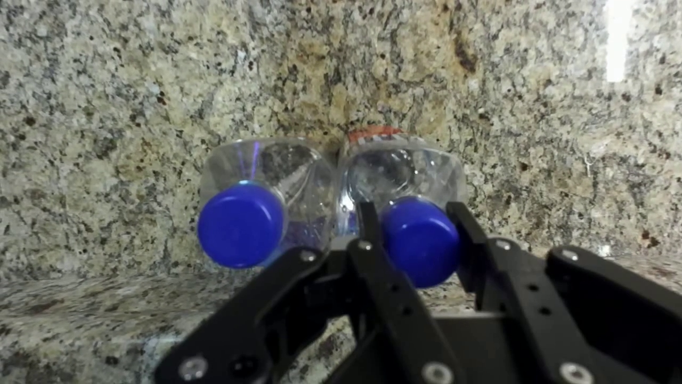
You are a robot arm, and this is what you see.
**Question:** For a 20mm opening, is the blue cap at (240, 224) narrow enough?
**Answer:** no

